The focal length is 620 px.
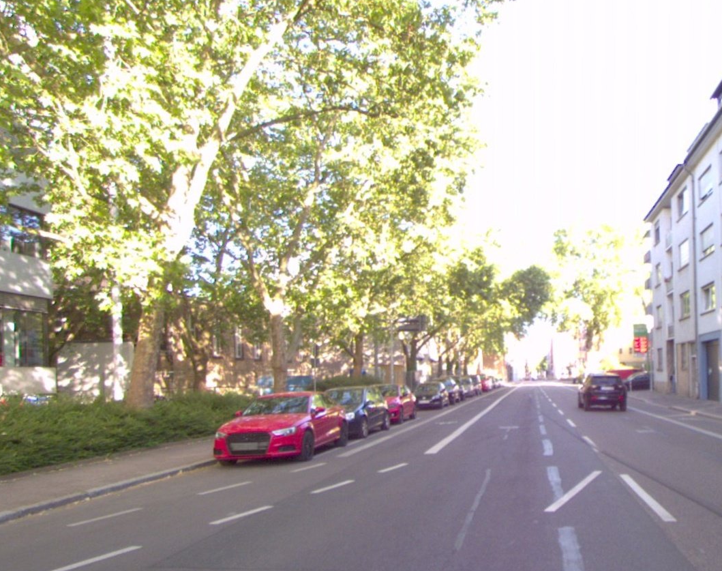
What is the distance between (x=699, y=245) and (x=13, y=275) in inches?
1219

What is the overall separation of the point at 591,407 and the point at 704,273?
36.1ft

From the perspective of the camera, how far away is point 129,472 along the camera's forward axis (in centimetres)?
1301

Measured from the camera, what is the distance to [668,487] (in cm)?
784

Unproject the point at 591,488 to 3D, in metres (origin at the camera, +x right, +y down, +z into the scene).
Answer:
(3.35, 2.90, 8.21)

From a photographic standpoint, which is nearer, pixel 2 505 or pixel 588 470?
pixel 588 470

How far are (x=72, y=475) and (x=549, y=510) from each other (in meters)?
9.46

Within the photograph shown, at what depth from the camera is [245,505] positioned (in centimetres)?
911

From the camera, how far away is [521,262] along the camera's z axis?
52.3m

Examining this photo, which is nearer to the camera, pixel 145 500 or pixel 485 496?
pixel 485 496

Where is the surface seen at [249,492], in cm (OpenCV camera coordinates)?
(-161, 330, 1022)

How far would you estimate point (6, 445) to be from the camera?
12.4 metres

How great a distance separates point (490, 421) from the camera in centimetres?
2150

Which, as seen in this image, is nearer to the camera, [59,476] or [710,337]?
[59,476]

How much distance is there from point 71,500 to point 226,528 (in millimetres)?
3763

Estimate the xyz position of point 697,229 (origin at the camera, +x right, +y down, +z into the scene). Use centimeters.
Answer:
(1739, -311, 2946)

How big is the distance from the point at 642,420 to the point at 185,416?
13942 mm

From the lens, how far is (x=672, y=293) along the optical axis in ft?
115

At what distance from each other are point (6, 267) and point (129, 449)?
18.6 metres

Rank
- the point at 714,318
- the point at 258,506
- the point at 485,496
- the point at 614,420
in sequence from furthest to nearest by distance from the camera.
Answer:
the point at 714,318 > the point at 614,420 > the point at 258,506 > the point at 485,496

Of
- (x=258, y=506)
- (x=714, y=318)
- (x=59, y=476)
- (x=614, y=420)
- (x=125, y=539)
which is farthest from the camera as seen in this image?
(x=714, y=318)

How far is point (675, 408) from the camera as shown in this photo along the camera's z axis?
81.2ft

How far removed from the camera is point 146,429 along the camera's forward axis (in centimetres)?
1564
